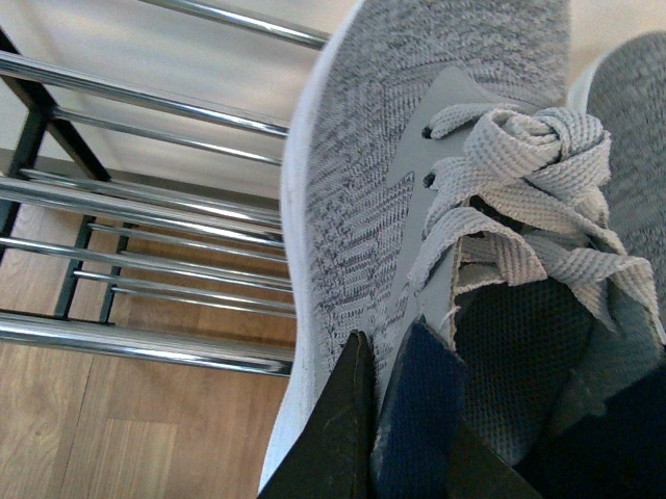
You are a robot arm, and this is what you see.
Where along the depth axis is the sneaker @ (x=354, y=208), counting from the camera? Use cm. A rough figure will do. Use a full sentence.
Looking through the camera, the sneaker @ (x=354, y=208) is about 11 cm away.
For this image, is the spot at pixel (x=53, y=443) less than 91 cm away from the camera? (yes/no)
yes
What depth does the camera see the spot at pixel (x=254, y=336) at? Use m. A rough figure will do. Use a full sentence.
In camera coordinates, the spot at pixel (x=254, y=336) has a depth of 0.68 m.
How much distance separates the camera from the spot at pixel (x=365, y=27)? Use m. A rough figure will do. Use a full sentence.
The spot at pixel (x=365, y=27) lies at roughly 0.13 m from the camera.
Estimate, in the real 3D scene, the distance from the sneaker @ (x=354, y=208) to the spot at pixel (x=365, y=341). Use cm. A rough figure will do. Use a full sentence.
The segment joining the sneaker @ (x=354, y=208) and the spot at pixel (x=365, y=341) has a length of 4 cm.
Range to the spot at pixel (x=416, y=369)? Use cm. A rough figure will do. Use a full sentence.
The spot at pixel (x=416, y=369) sits 6 cm from the camera.
